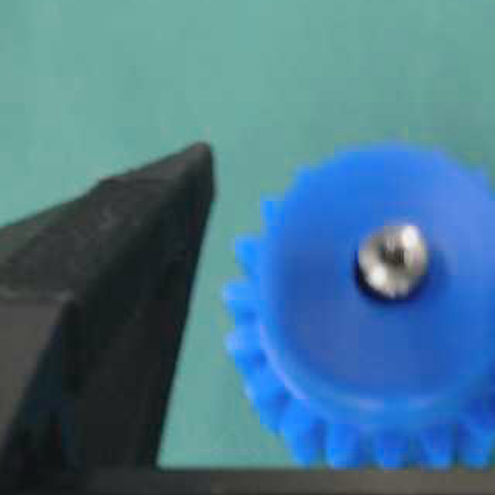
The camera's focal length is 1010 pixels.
For my lab report, what is the width of the shaft at x=395, y=257 in mm? Answer in JSON.

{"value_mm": 12}

